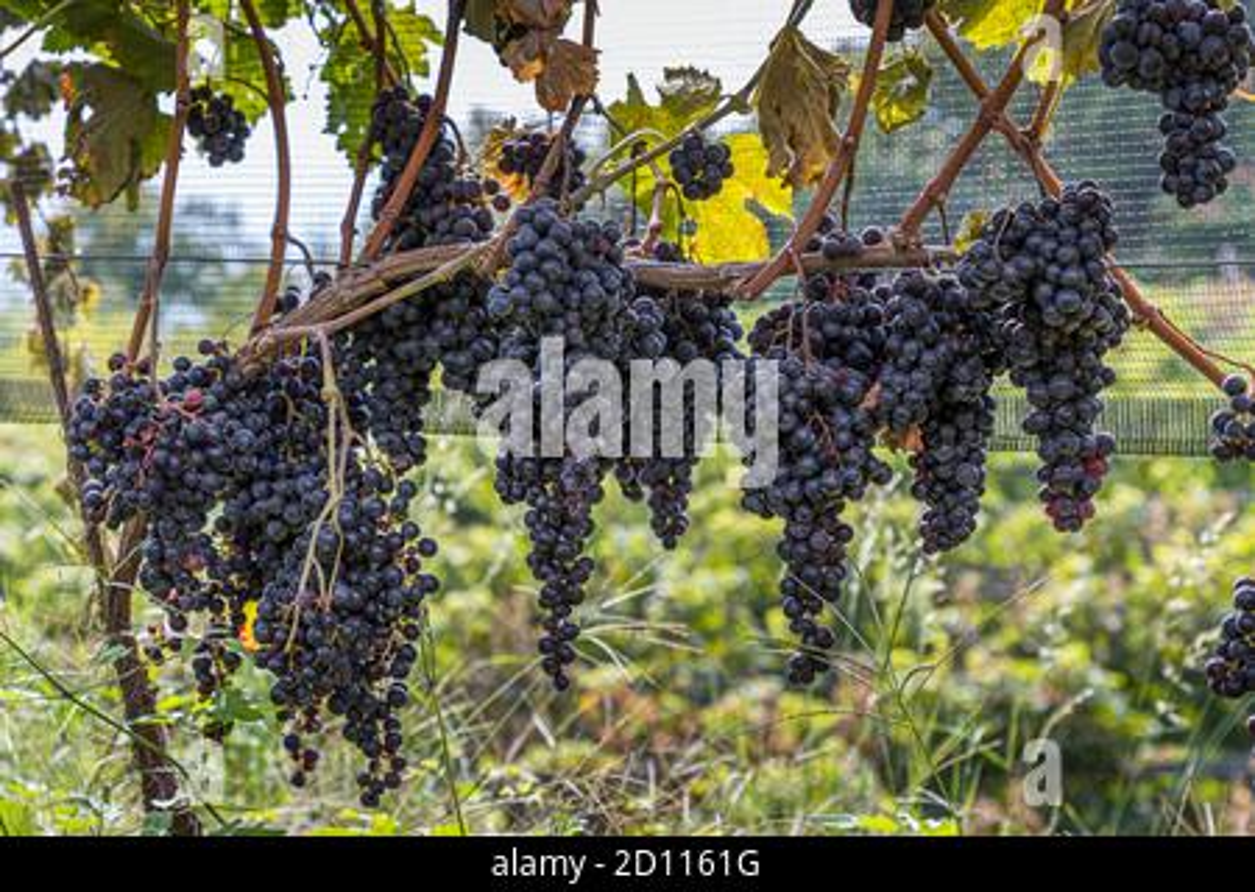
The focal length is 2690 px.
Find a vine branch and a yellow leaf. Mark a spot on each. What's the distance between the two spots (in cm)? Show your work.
Vine branch: at (1055, 190), depth ≈ 148.0 cm
Yellow leaf: at (799, 107), depth ≈ 152.5 cm
Offset in the image plane ≈ 14.8 cm
Depth offset = 152.5 - 148.0 = 4.5 cm
Straight-line distance = √(offset in the image plane² + depth offset²) = √(14.8² + 4.5²) = 15.5 cm
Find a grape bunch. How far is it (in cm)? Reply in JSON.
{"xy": [584, 327], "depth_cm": 143.1}
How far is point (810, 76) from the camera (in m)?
1.523
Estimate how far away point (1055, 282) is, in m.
1.401
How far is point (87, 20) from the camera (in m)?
1.764
